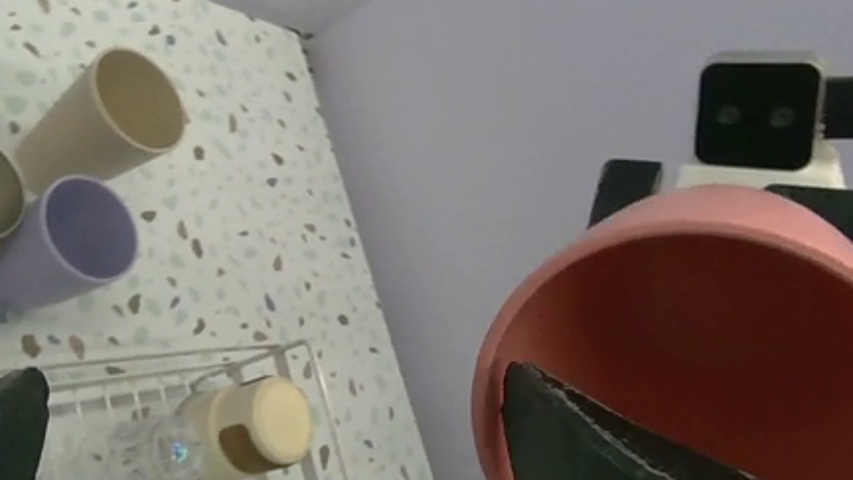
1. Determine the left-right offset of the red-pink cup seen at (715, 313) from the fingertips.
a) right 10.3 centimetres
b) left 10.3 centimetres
a
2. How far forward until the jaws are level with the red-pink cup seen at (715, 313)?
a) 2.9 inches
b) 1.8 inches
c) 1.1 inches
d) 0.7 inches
c
